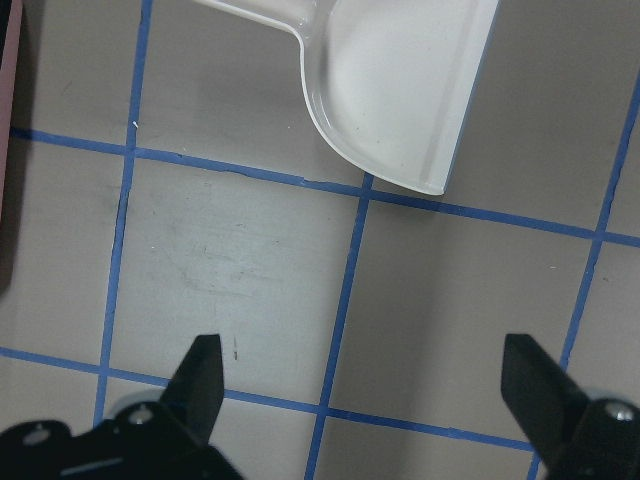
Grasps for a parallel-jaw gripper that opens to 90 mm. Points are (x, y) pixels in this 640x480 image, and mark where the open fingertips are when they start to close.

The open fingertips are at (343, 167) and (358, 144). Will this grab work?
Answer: Yes

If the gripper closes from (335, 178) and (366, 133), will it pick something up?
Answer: Yes

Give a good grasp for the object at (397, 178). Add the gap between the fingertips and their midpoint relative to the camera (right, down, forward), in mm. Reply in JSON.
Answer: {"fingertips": [[354, 178], [373, 149]], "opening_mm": 34, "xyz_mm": [39, -74, 459]}

